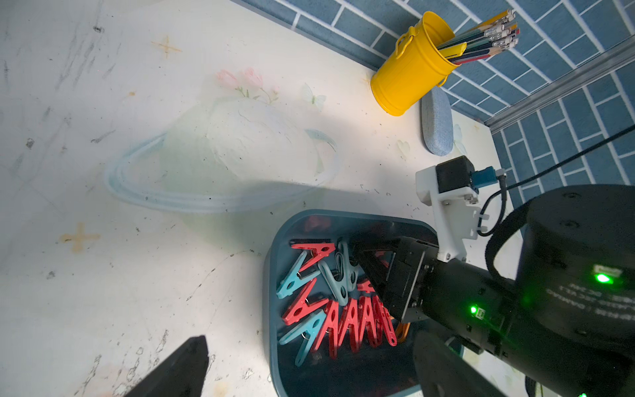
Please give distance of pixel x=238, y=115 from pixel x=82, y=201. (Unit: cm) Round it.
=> around 17 cm
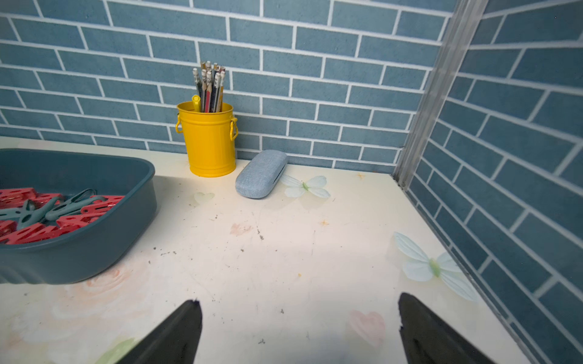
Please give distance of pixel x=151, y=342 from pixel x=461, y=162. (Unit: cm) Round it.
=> around 49 cm
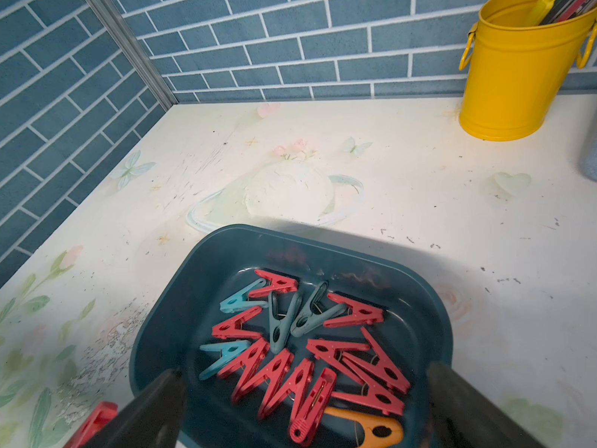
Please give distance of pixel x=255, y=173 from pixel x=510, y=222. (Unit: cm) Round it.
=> around 34 cm
